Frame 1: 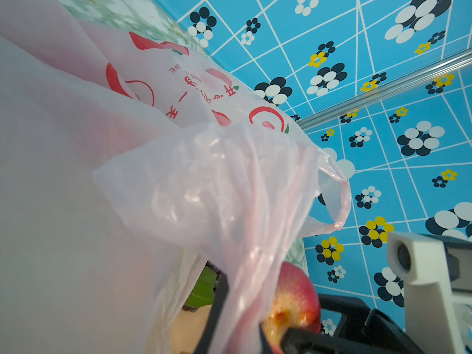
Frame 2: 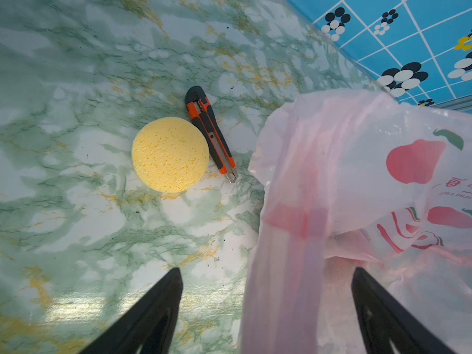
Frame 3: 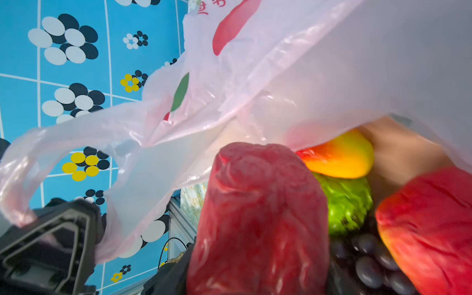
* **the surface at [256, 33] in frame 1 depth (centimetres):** 51.3
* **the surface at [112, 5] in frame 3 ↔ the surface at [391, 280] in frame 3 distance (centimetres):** 71.0
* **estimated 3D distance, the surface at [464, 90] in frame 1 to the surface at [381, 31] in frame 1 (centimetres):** 33.0
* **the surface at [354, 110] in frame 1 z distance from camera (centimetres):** 77.9
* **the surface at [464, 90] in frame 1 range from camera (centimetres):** 60.8
